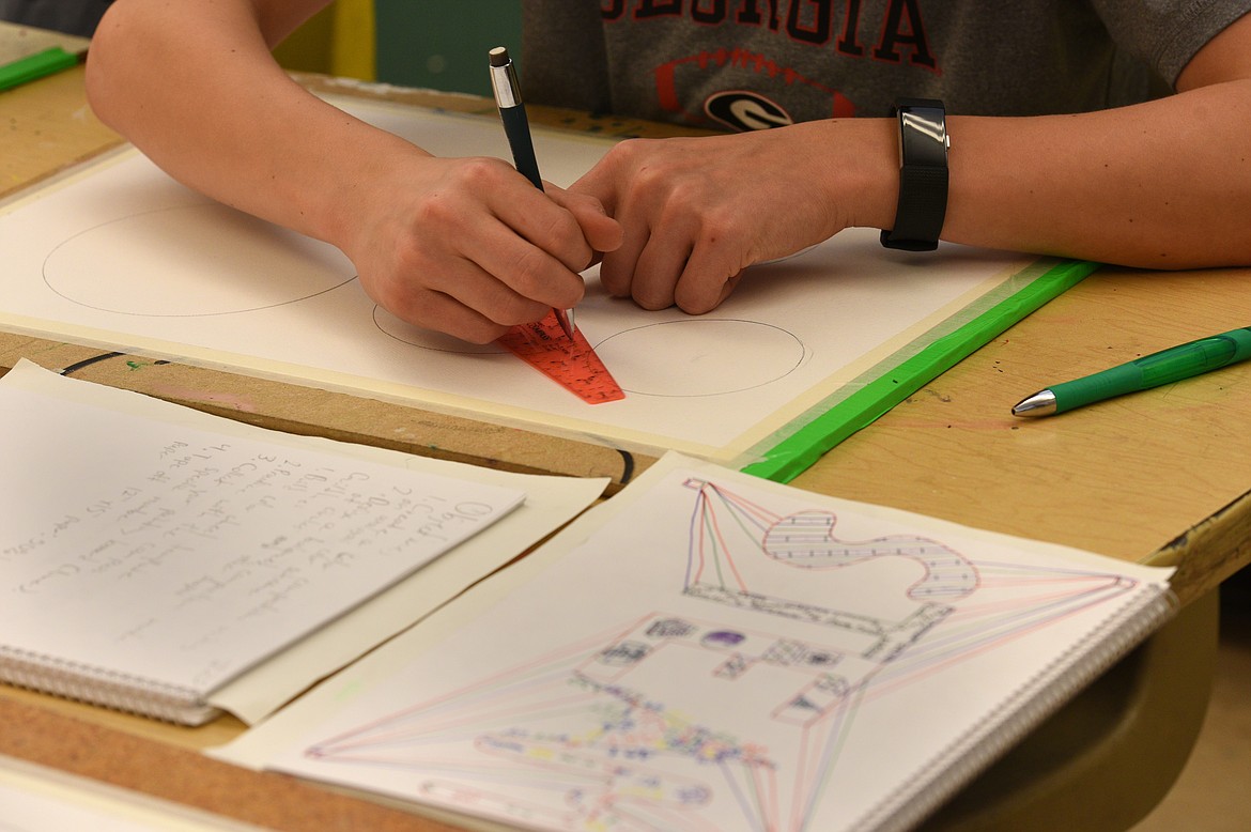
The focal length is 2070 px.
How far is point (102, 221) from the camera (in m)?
0.889
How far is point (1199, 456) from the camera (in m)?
0.687
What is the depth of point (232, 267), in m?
0.847
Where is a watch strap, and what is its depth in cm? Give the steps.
Position in the image: (920, 176)
Edges: (916, 250), (925, 99)
Apparent size = √((925 − 916)² + (250 − 99)²) = 151 px
Physical size ≈ 5.9 cm
Depth = focal length × physical size / apparent size = 2070 × 5.9 / 151 = 80.9 cm
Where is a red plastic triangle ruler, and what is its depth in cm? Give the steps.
Position in the image: (564, 359)
Edges: (513, 326), (623, 398)
Apparent size = √((623 − 513)² + (398 − 326)²) = 131 px
Physical size ≈ 4.8 cm
Depth = focal length × physical size / apparent size = 2070 × 4.8 / 131 = 75.8 cm
